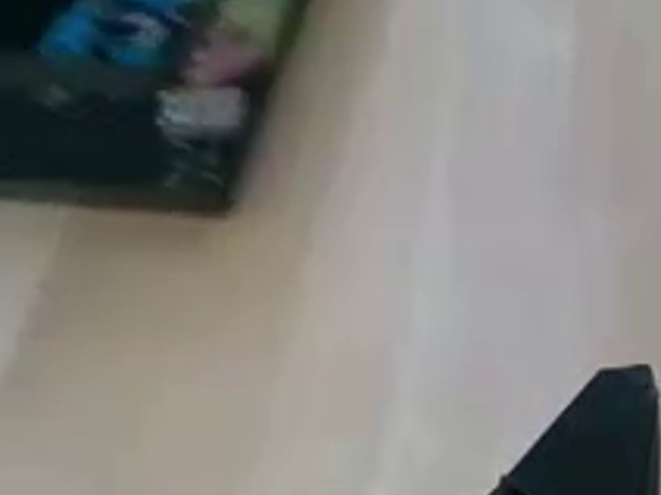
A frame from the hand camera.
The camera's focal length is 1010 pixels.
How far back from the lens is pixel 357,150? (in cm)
Approximately 21.3 cm
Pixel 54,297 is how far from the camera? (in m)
Approximately 0.204 m
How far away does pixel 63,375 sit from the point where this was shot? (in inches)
Approximately 7.6 in
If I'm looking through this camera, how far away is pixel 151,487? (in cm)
Approximately 17.7 cm
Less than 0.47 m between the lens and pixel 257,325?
Yes
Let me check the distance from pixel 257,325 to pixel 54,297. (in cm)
Approximately 3.9 cm
